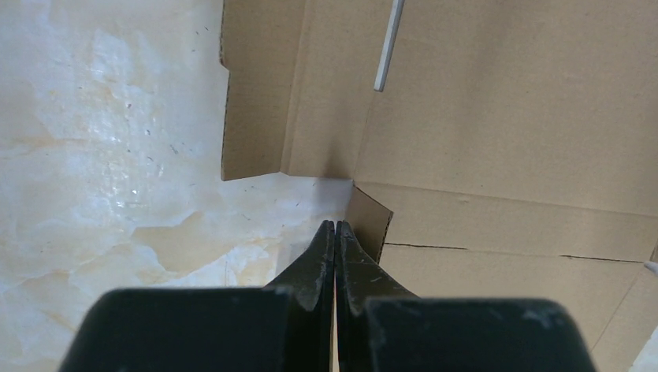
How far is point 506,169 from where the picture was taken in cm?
16.7

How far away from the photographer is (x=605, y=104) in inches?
6.42

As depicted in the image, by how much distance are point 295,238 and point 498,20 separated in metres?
0.130

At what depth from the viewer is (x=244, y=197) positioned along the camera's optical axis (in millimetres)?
150

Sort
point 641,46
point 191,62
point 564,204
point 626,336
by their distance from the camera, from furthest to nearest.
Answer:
1. point 626,336
2. point 564,204
3. point 641,46
4. point 191,62

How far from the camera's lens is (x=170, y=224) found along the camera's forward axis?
149 mm

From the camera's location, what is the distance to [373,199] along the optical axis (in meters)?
0.152

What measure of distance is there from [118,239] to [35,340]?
0.067 meters

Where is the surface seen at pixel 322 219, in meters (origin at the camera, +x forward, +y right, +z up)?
(0.160, -0.003, -0.016)

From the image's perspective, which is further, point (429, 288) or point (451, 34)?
point (429, 288)

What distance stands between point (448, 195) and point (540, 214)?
5.8 cm

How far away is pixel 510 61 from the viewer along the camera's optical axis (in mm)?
147

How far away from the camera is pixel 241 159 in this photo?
0.457 feet

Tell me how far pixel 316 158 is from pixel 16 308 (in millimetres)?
149

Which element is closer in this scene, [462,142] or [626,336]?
[462,142]

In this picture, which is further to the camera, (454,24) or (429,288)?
(429,288)

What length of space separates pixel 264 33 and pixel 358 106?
0.152ft

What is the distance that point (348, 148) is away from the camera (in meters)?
0.149

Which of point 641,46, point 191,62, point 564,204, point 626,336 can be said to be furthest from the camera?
point 626,336

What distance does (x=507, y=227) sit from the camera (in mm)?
180

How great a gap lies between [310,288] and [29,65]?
0.417 feet

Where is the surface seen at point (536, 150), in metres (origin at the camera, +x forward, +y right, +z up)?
(0.166, 0.103, 0.018)

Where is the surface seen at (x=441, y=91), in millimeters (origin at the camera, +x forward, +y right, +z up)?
(147, 49, 41)
